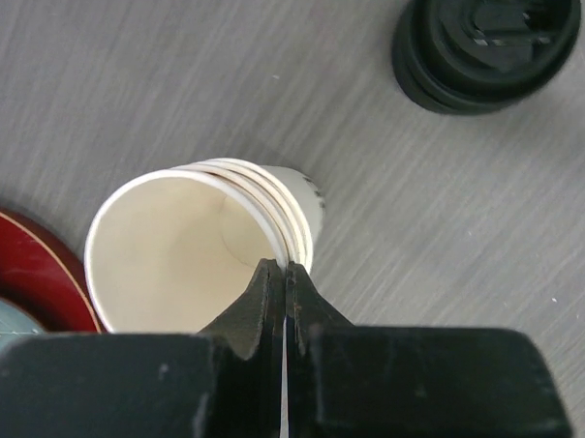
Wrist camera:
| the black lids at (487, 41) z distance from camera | 192 mm |
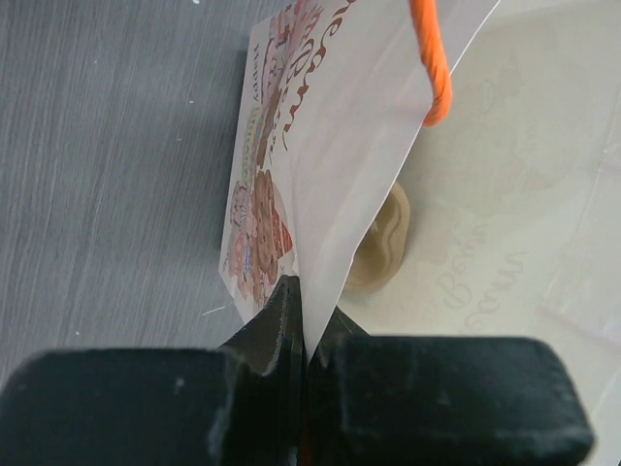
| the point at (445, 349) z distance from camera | 35 mm |
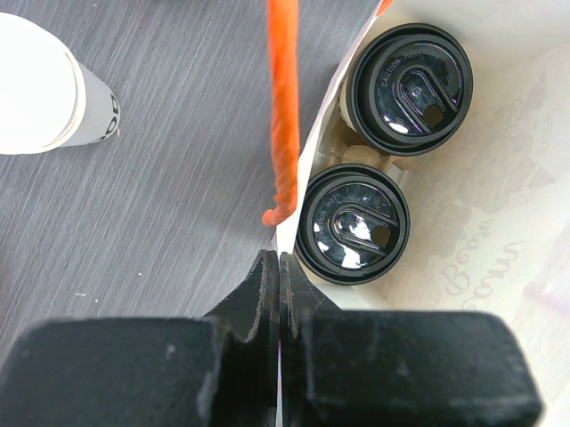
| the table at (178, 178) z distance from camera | 367 mm |
